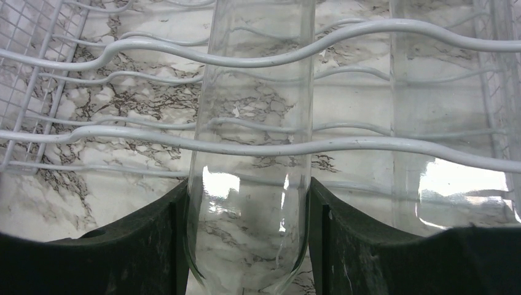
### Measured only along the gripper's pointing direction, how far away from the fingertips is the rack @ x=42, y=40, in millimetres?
196 mm.

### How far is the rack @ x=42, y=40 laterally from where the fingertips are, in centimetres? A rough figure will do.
Left by 23 cm.

